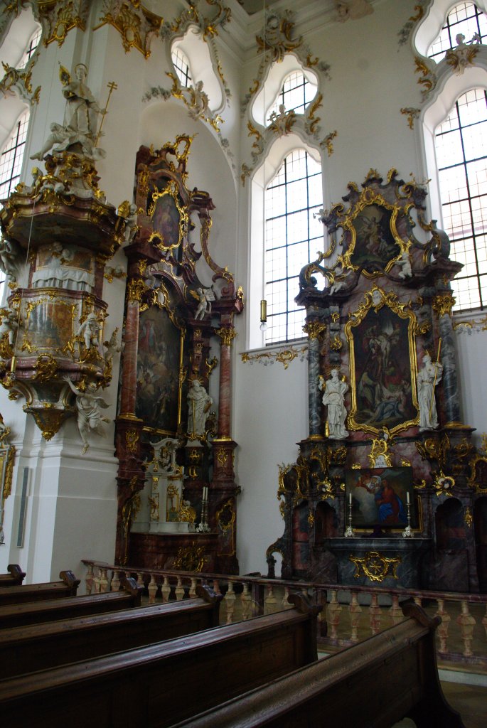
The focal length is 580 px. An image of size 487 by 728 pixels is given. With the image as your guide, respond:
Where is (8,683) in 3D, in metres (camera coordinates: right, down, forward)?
(-0.90, 1.22, 2.22)

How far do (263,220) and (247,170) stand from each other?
4.41ft

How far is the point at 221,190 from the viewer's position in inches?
593

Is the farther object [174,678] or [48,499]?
[48,499]

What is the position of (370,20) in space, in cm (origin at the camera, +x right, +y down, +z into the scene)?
(306, -830, 1412)

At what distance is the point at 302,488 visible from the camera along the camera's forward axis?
11727mm

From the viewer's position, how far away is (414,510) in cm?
1050

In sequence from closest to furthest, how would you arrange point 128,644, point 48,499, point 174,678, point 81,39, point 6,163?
point 174,678
point 128,644
point 48,499
point 81,39
point 6,163

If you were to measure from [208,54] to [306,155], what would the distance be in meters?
3.53

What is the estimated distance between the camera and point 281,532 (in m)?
12.1

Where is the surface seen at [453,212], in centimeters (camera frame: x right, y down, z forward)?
(453, -326, 1254)

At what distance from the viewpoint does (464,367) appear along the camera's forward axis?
10844mm

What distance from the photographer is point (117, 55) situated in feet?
36.9

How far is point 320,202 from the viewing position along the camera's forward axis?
14.5 metres

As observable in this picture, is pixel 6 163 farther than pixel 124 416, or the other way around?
pixel 6 163

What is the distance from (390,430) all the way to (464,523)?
6.98 feet

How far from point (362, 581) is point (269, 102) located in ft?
40.4

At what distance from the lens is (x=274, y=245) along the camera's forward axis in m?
15.0

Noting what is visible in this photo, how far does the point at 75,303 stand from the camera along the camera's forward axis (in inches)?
371

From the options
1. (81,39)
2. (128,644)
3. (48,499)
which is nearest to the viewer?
(128,644)

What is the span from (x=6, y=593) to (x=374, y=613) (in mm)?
3517

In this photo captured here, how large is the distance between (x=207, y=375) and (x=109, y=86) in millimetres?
6189
